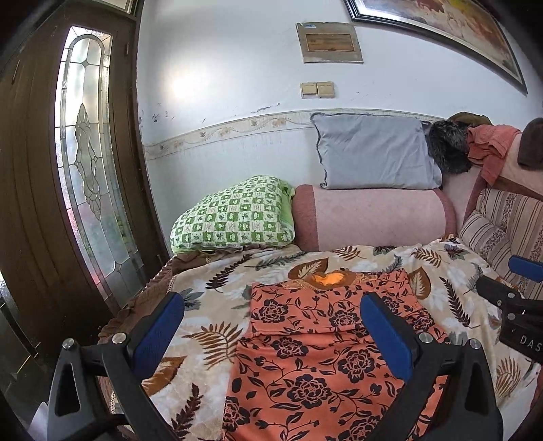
**Question:** how much deeper in the frame is the surface at [334, 118] than the surface at [331, 347]
**Answer:** 0.46 m

**Question:** how much deeper in the frame is the surface at [190, 211] than the orange garment at [325, 356]
**Answer:** 0.53 m

**Question:** how much deeper in the frame is the surface at [177, 222] than the surface at [281, 268]
**Answer:** 0.15 m

**Question:** how much deeper in the frame is the surface at [257, 127] than the surface at [253, 267]
**Answer:** 0.26 m

**Question:** how far between the orange garment at [325, 356] and the surface at [281, 268]
**Answer:** 0.38 m

**Question:** Estimate the real-world distance between the surface at [331, 347] and the surface at [190, 211].
**Answer:** 0.77 m

